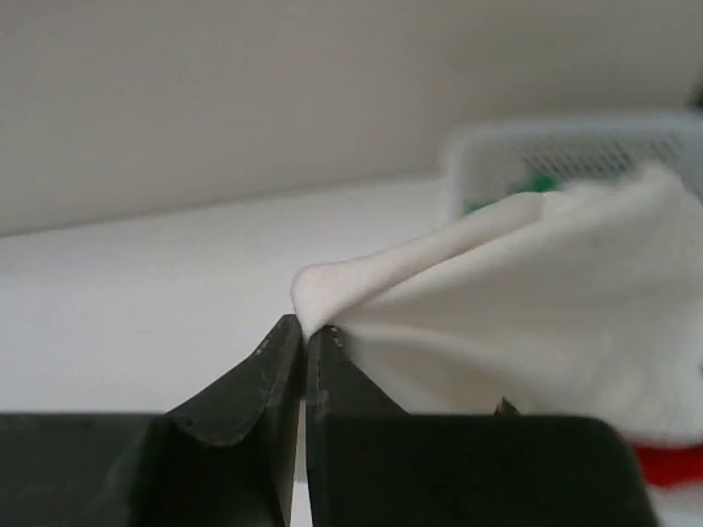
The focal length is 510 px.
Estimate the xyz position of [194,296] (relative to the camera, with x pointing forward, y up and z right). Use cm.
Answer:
(61.1, -4.0, -19.2)

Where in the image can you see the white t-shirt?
(536, 291)

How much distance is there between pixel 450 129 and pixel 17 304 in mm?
603

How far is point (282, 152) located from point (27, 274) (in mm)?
405

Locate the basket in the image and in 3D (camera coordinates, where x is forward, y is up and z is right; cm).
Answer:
[587, 149], at (52.6, 11.5, 23.9)

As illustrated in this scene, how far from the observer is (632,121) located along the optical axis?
19.15 inches

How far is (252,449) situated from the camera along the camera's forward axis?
6.2 centimetres

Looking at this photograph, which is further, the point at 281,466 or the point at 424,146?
the point at 424,146

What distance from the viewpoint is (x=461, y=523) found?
0.030m

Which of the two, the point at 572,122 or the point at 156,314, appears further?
the point at 156,314

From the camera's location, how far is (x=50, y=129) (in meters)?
0.506

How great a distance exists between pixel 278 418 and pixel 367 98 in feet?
1.539

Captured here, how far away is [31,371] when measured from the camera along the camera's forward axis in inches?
24.37

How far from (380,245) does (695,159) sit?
0.309m

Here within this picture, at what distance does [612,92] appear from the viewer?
0.533 meters

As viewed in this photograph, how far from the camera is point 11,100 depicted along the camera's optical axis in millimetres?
468

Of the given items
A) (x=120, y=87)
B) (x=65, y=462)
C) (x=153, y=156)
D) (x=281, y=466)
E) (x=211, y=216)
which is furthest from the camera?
(x=211, y=216)

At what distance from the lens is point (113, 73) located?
1.490 ft

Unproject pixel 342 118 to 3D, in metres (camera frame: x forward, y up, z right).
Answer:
(0.539, 0.152, -0.010)
